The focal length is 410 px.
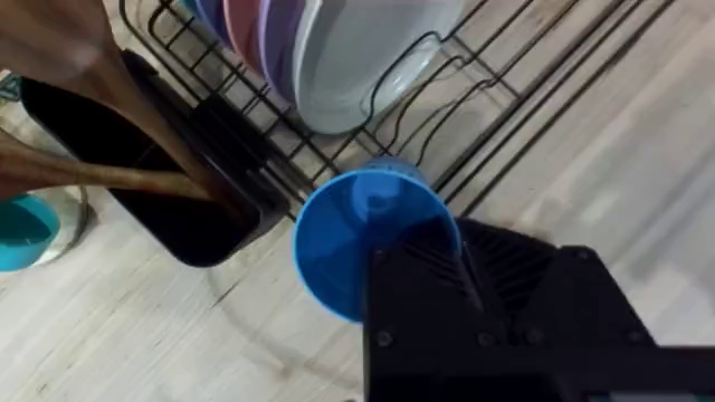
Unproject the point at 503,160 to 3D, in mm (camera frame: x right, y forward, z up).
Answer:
(129, 352, 39)

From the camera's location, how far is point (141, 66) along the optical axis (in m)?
0.255

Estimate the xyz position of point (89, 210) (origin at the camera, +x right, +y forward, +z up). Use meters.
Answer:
(-0.228, 0.351, -0.005)

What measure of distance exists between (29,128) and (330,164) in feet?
0.854

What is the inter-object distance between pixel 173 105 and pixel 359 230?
0.470 feet

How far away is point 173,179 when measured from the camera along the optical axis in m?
0.247

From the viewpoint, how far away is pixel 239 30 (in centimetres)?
23.3

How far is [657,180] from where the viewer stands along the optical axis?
13.92 inches

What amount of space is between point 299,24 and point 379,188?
0.094 m

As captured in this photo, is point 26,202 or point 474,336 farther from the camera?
point 26,202

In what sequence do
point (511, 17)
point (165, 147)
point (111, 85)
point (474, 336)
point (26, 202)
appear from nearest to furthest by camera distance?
point (474, 336) < point (111, 85) < point (165, 147) < point (26, 202) < point (511, 17)

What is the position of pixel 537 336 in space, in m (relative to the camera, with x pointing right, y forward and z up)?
(0.057, 0.127, -0.041)

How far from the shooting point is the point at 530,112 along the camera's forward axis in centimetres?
35.1

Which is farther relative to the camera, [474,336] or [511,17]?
[511,17]

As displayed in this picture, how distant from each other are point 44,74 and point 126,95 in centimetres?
3.4

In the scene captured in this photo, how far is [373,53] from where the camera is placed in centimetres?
29.9

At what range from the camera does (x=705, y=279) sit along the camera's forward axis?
35.3cm

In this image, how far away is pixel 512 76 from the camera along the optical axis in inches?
13.84

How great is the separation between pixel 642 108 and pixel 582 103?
0.053 m

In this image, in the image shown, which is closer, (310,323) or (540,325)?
(540,325)

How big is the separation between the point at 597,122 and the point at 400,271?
0.980ft

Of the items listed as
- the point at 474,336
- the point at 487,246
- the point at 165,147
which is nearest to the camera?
the point at 474,336

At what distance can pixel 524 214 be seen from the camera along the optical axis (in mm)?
352
